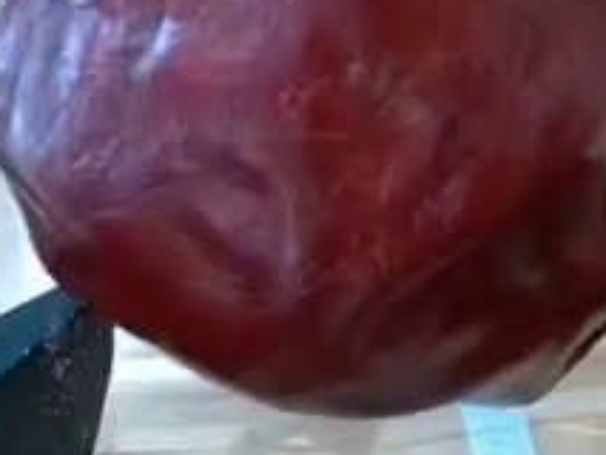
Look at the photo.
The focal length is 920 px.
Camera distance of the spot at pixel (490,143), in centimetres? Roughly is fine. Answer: Around 7 cm
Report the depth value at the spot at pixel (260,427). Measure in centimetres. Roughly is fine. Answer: Around 15 cm
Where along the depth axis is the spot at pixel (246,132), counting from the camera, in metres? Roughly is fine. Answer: Around 0.07 m
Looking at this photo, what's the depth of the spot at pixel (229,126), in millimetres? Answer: Around 72 mm
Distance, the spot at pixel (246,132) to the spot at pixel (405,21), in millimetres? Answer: Around 15 mm
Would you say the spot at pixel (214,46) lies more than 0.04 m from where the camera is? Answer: Yes
